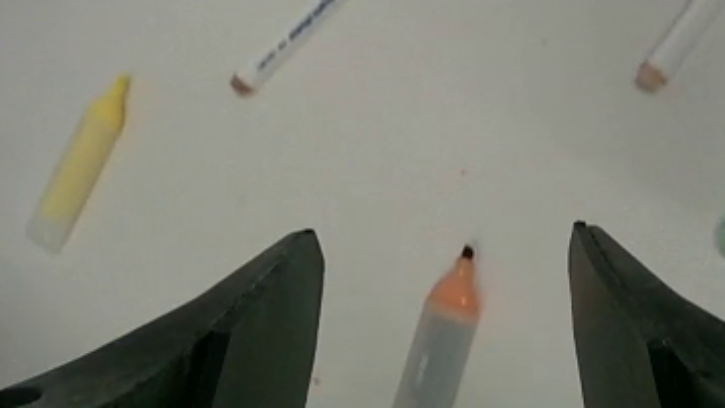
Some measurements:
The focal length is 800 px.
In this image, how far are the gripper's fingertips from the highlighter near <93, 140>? 0.358 meters
